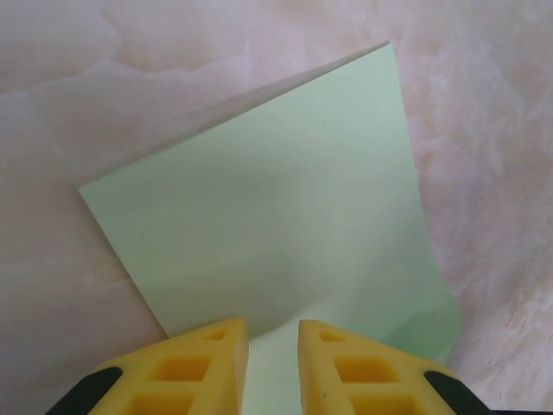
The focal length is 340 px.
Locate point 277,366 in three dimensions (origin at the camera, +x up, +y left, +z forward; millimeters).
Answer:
(-48, -2, 104)

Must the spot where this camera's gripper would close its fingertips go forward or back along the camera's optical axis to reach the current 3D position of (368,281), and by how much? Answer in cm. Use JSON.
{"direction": "forward", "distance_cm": 2.4}

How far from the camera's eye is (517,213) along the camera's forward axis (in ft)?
0.538

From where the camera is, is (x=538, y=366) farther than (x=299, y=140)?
Yes

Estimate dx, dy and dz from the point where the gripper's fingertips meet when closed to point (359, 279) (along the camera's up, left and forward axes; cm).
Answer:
(1.1, -2.9, 2.1)

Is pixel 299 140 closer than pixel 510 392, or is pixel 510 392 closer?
pixel 299 140

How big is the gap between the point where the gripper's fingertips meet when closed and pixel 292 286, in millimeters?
15

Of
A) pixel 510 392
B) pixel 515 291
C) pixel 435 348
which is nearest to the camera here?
pixel 435 348

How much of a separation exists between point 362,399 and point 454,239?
0.341 feet

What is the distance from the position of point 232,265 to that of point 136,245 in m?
0.025

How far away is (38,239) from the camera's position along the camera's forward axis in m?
0.066

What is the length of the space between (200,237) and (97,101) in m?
0.037

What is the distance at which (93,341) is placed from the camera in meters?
0.075

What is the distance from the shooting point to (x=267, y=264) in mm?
94

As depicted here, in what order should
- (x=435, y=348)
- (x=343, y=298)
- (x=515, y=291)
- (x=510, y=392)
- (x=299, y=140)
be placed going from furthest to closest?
(x=510, y=392), (x=515, y=291), (x=435, y=348), (x=343, y=298), (x=299, y=140)

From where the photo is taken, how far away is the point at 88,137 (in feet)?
0.218

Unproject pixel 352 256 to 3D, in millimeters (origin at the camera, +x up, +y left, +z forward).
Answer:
(-15, -26, 111)

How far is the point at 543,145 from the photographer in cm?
16.5

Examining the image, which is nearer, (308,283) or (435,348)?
(308,283)

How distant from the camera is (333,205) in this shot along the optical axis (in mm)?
103

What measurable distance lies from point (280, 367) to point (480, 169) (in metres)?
0.113

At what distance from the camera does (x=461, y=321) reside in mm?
156

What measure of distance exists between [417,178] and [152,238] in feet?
0.302

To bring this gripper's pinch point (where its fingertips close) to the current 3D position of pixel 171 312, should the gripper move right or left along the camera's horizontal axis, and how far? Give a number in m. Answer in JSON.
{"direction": "left", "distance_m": 0.025}

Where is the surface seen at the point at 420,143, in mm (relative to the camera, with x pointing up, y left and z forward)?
(23, -52, 118)

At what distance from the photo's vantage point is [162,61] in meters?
0.071
